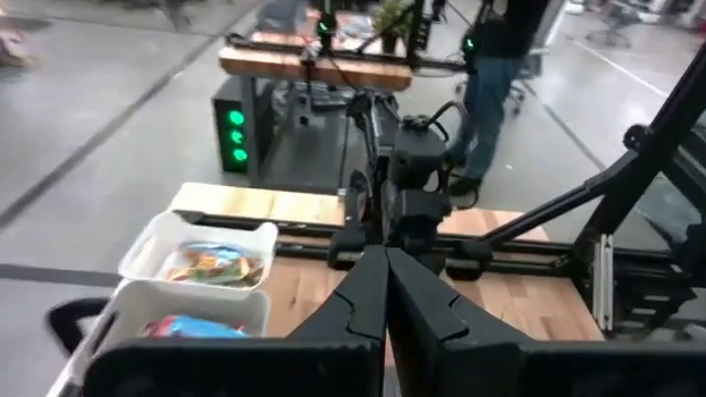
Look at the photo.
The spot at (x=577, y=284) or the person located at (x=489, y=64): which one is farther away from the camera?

the person located at (x=489, y=64)

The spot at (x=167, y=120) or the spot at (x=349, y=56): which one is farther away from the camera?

the spot at (x=167, y=120)

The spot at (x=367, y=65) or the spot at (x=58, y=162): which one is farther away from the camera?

the spot at (x=58, y=162)

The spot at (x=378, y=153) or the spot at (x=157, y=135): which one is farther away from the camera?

the spot at (x=157, y=135)

